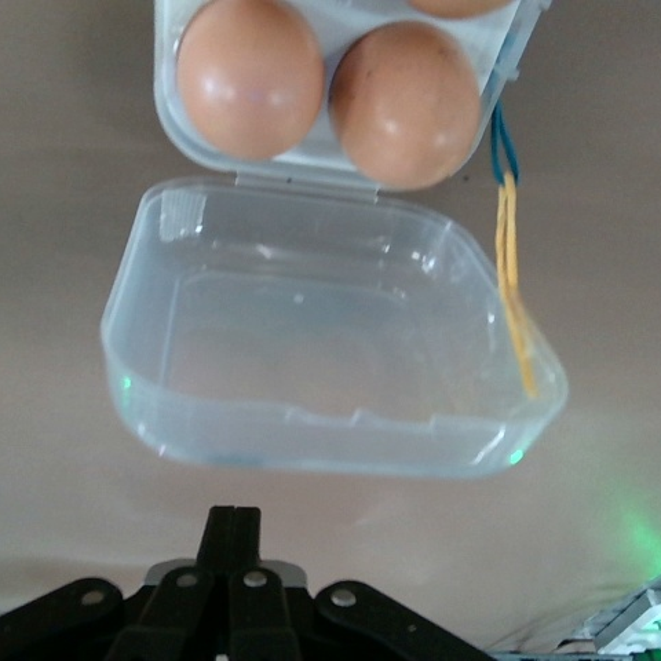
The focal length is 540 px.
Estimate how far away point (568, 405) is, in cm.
31.9
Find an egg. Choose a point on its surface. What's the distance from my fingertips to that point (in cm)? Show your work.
Where the fingertips would meet: pixel (233, 538), depth ≈ 16.4 cm
Egg: pixel (249, 54), depth ≈ 13.7 cm
Forward = object depth - fingertip depth = 13.7 - 16.4 = -2.7 cm
Right of the fingertips ≈ 0.6 cm
Down from the fingertips ≈ -13.5 cm
Distance = √(forward² + right² + down²) = √((-2.7)² + 0.6² + (-13.5)²) = 13.8 cm
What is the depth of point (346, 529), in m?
0.42
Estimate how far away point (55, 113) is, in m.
0.19
